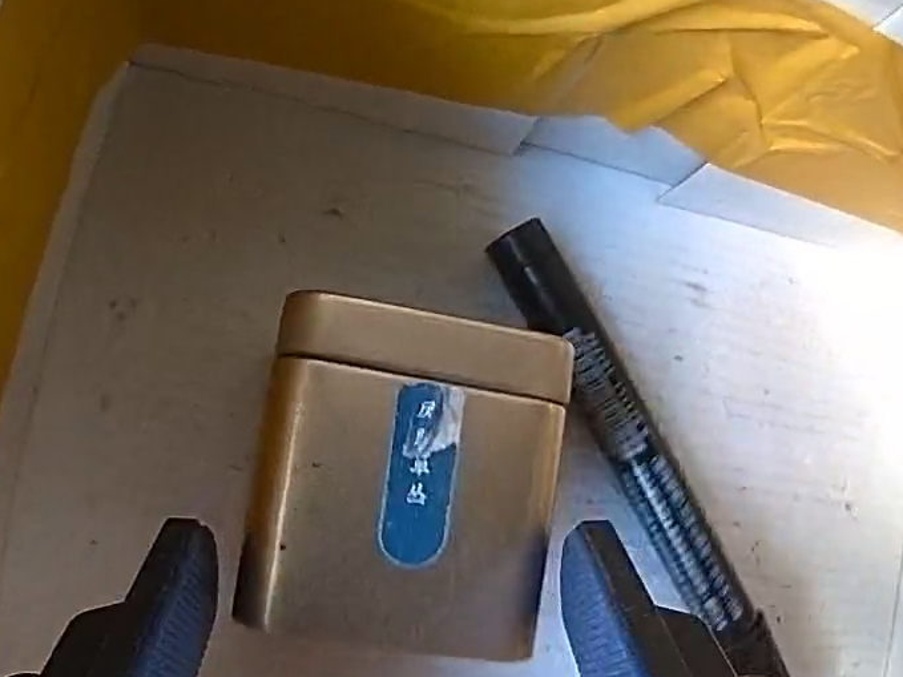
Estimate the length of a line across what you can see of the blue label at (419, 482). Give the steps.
Physical size ≈ 2.7 cm
Edges: (408, 566), (433, 383)
Size in pixels = √((433 − 408)² + (566 − 383)²) = 185 px
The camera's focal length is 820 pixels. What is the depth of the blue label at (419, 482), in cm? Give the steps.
Depth = focal length × physical size ÷ size in pixels = 820 × 2.7 ÷ 185 = 12.0 cm
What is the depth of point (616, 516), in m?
0.170
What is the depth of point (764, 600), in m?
0.173
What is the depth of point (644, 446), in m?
0.168
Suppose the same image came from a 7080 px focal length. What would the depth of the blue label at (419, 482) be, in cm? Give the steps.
Depth = focal length × physical size ÷ size in pixels = 7080 × 2.7 ÷ 185 = 103.3 cm
